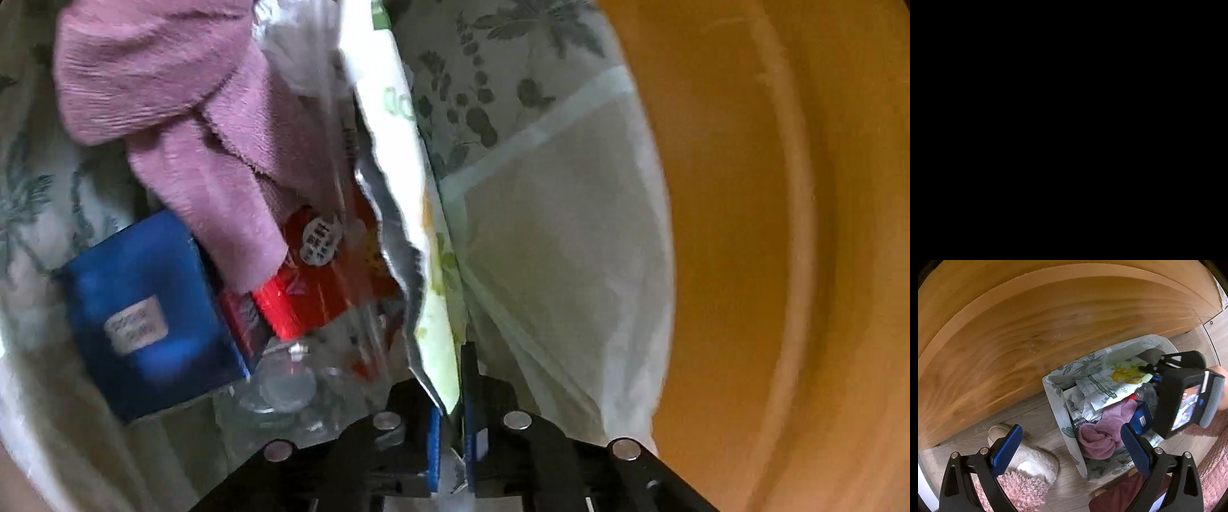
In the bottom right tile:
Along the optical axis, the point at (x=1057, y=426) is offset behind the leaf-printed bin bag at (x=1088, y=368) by 14 centimetres.
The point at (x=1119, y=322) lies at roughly 11 centimetres from the camera.
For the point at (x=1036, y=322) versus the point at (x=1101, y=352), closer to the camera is the point at (x=1036, y=322).
